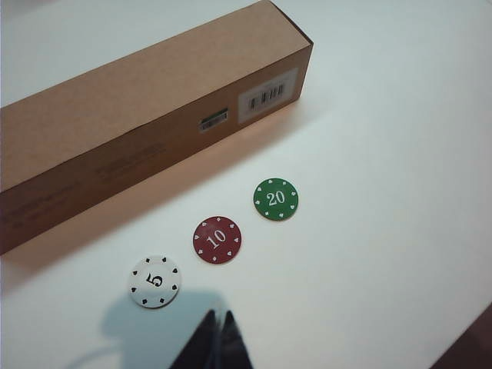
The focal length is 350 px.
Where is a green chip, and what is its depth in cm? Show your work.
Position in the image: (276, 199)
Edge pixels: (254, 195), (298, 203)
Span in pixels = √((298 − 254)² + (203 − 195)²) = 45 px
Physical span ≈ 3.8 cm
Depth = focal length × physical span ÷ span in pixels = 350 × 3.8 ÷ 45 = 29.6 cm
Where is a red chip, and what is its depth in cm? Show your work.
Position in the image: (217, 239)
Edge pixels: (195, 229), (239, 250)
Span in pixels = √((239 − 195)² + (250 − 229)²) = 49 px
Physical span ≈ 4.0 cm
Depth = focal length × physical span ÷ span in pixels = 350 × 4.0 ÷ 49 = 28.6 cm
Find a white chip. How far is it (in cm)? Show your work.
Position in the image: (154, 281)
Edge pixels: (154, 255), (154, 308)
Span in pixels = 308 − 255 = 53 px
Physical span ≈ 3.9 cm
Depth = focal length × physical span ÷ span in pixels = 350 × 3.9 ÷ 53 = 25.8 cm
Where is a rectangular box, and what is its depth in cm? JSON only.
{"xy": [146, 108], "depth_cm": 25.2}
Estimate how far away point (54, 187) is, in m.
0.247
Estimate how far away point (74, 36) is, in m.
0.359
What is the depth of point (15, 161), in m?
0.229
